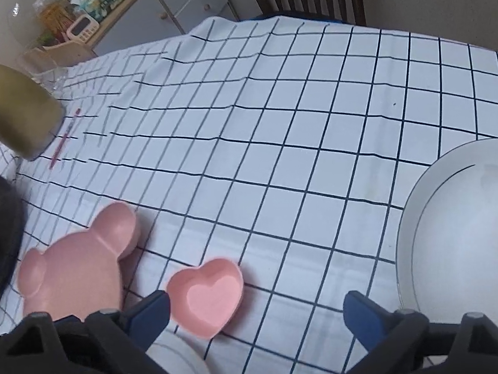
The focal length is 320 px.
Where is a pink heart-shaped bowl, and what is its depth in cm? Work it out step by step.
Position in the image: (206, 293)
Endpoints: (197, 267), (218, 331)
Size in the image = sqrt((218 - 197)**2 + (331 - 267)**2) = 67 px
Actual size ~ 6.0 cm
Distance = focal length * actual size / size in the image = 320 * 6.0 / 67 = 28.7 cm
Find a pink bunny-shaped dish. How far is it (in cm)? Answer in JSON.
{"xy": [75, 276], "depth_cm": 34.5}
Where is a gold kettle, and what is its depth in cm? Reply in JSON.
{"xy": [11, 105], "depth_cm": 43.6}
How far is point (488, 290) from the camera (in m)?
0.20
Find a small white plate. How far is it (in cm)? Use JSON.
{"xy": [170, 351], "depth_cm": 26.3}
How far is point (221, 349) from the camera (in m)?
0.26
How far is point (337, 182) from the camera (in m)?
0.28
